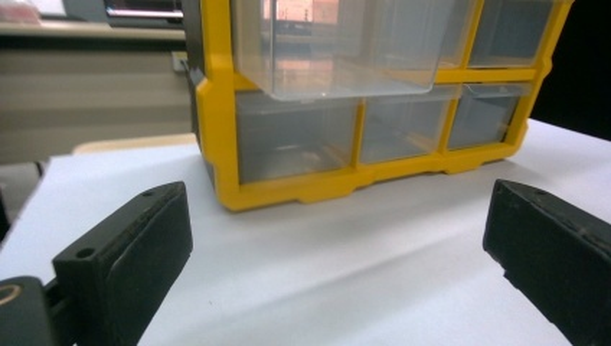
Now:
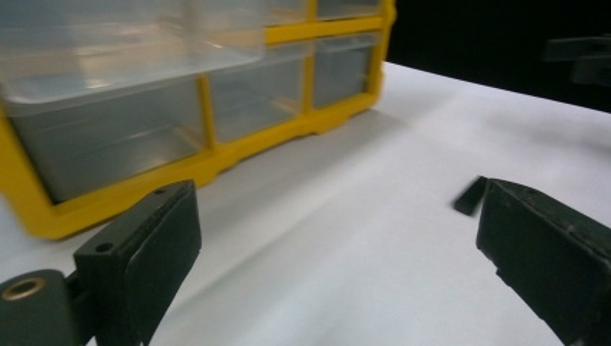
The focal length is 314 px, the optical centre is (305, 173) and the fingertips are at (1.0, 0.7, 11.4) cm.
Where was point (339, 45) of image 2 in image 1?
[485, 92]
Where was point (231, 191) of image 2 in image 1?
[363, 206]
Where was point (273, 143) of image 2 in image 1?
[404, 173]
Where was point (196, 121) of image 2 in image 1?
[346, 141]
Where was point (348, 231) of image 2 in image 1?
[477, 265]
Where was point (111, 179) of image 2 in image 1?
[273, 175]
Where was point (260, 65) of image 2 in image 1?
[412, 100]
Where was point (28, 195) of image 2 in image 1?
[229, 172]
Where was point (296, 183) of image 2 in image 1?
[425, 212]
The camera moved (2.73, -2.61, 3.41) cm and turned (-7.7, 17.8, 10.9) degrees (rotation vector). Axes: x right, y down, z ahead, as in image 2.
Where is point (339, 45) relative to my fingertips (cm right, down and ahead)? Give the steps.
Match in image 1: (485, 92)
Lens distortion: small, but there's too little parallax to triangulate reliably
Depth by eye ≈ 33.1 cm
Right of the camera = (x - centre x) × depth / focal length = (339 - 305) × 33.1 / 314 = 3.6 cm
Down from the camera = (y - centre y) × depth / focal length = (45 - 173) × 33.1 / 314 = -13.5 cm
Offset = (right, down, depth) - fingertips = (3.6, -13.5, 33.1) - (1.0, 0.7, 11.4) = (2.6, -14.2, 21.7) cm
Would the fingertips close on that exact spot? no
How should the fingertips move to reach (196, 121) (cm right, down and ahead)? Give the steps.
Match in image 1: (346, 141)
Lens distortion: small
Without the rotation = (346, 141) rotated by (7.7, -17.8, -10.9) degrees = (237, 99)
Disparity in x = 237 - 196 = 41 px
Pixels from centre = 237 - 305 = -68 px
Depth = (focal length × move right - pixels from centre × move ahead) / disparity = (314 × 2.73 - (-68) × 3.41) / 41 = (857.22 - (-231.88)) / 41 = 1089.1 / 41 = 26.6 cm
Right of the camera = (x - centre x) × depth / focal length = (196 - 305) × 26.6 / 314 = -9.2 cm
Down from the camera = (y - centre y) × depth / focal length = (121 - 173) × 26.6 / 314 = -4.4 cm
Offset = (right, down, depth) - fingertips = (-9.2, -4.4, 26.6) - (1.0, 0.7, 11.4) = (-10.2, -5.1, 15.2) cm
Would the fingertips close on that exact spot? no
